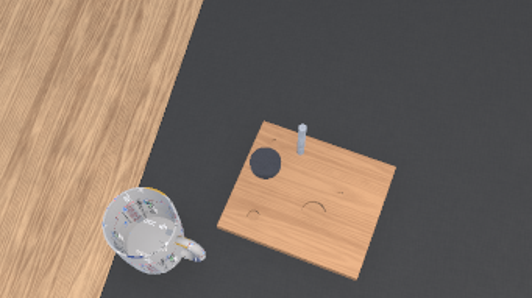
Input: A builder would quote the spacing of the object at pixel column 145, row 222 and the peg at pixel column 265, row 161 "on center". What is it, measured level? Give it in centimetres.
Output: 15.6 cm
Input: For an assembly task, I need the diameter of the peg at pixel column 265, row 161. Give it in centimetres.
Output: 3.7 cm
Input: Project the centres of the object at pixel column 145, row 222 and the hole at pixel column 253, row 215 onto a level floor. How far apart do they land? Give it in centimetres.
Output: 11.5 cm
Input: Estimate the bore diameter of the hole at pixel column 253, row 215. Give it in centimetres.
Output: 1.4 cm
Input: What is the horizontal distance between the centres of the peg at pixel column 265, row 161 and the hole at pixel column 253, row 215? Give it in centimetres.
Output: 6.4 cm
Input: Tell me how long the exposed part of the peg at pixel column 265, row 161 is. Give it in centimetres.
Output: 1.0 cm
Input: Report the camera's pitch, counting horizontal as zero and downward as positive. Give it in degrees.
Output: 65 deg
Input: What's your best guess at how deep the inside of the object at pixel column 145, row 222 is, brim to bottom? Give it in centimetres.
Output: 8.1 cm
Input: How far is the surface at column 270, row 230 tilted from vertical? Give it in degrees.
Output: 90 deg
